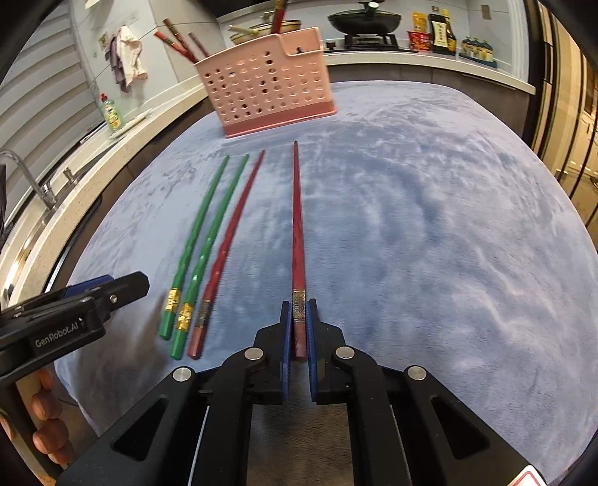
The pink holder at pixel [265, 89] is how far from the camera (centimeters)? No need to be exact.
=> Approx. 27 centimeters
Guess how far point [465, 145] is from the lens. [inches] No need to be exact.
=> Approx. 8 inches
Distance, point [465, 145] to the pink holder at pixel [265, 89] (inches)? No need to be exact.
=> Approx. 11 inches
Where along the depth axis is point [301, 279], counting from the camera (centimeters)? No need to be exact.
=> Approx. 14 centimeters
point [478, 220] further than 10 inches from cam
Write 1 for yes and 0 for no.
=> 0
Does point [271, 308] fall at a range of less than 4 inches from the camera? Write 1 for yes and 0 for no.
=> 0
